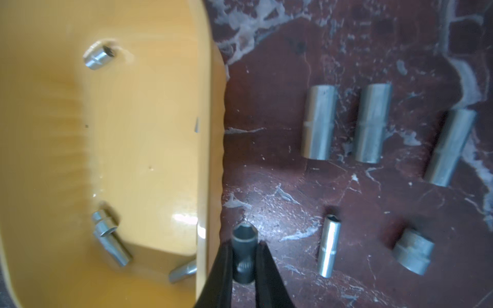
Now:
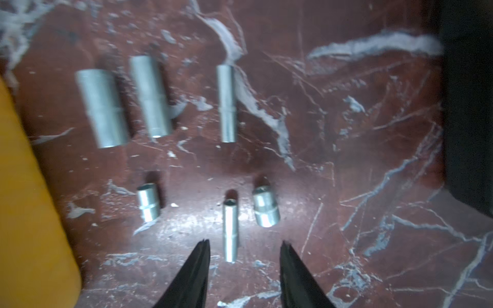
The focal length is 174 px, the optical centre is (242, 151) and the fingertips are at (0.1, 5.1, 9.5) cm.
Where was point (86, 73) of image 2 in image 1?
[325, 88]
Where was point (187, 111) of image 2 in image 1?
[391, 142]
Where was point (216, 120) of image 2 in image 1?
[419, 157]
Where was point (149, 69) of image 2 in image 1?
[387, 97]
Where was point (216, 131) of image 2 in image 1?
[414, 168]
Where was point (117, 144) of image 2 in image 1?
[322, 158]
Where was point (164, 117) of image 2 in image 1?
[379, 145]
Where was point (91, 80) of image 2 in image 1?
[327, 95]
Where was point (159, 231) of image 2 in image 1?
[308, 245]
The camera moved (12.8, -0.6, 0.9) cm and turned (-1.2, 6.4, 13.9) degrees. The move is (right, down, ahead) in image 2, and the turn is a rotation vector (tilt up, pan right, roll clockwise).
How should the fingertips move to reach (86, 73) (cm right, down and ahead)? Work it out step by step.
Same point in image 1: (325, 88)
Lens distortion: small
Corrected for the turn = (325, 88) rotated by (1.2, -6.4, -13.9) degrees = (286, 71)
Shift in x = 286 − 86 = 200 px
Pixels from centre = 286 − 242 = 44 px
Depth = (focal length × move right − pixels from centre × move ahead) / shift = (174 × 12.8 − 44 × 0.9) / 200 = (2227.2 − 39.6) / 200 = 2187.6 / 200 = 10.9 cm
Right of the camera ≈ -9.8 cm
Down from the camera ≈ -4.6 cm
From the fingertips = (right, down, depth) − fingertips = (-9.8, -4.6, 10.9) − (0.1, 5.1, 9.5) = (-9.9, -9.7, 1.4) cm
Between the fingers? no
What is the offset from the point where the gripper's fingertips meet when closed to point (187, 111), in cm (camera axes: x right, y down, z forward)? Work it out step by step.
Same point in image 1: (391, 142)
Lens distortion: small
Corrected for the turn = (391, 142) rotated by (1.2, -6.4, -13.9) degrees = (354, 109)
Shift in x = 354 − 187 = 167 px
Pixels from centre = 354 − 242 = 112 px
Depth = (focal length × move right − pixels from centre × move ahead) / shift = (174 × 12.8 − 112 × 0.9) / 167 = (2227.2 − 100.8) / 167 = 2126.4 / 167 = 12.7 cm
Right of the camera ≈ -4.1 cm
Down from the camera ≈ -2.8 cm
From the fingertips = (right, down, depth) − fingertips = (-4.1, -2.8, 12.7) − (0.1, 5.1, 9.5) = (-4.2, -7.9, 3.2) cm
Between the fingers? no
